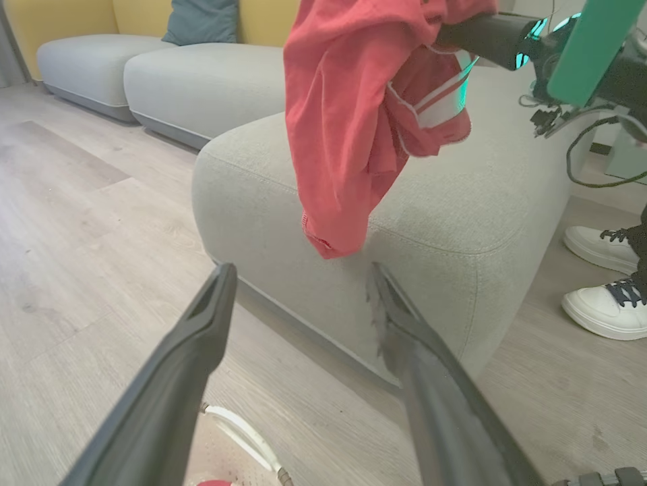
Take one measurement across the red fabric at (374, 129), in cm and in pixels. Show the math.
True span ≈ 12.9 cm
Opposite edges: (288, 129), (470, 129)
Span in the image = 470 − 288 = 182 px
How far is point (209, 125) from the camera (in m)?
1.221
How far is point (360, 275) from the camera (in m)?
0.411
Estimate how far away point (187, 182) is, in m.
1.201
